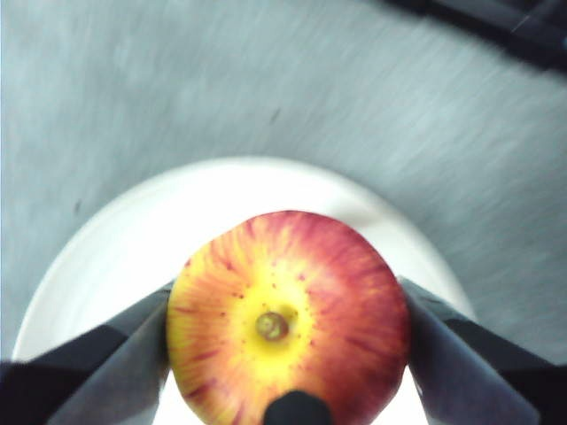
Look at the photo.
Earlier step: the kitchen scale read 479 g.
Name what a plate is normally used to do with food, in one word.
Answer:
Serving
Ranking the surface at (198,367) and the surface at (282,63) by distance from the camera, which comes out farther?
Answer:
The surface at (282,63) is more distant.
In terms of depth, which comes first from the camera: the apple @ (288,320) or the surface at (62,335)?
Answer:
It looks like the apple @ (288,320) is nearer.
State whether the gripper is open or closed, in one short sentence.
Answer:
The gripper is open, with its fingers spread on either side of the fruit.
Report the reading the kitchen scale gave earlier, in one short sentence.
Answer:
The kitchen scale read 479 g.
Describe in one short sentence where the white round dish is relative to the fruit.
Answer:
The white plate is under the apple.
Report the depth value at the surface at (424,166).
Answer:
The surface at (424,166) sits about 20.5 cm away.
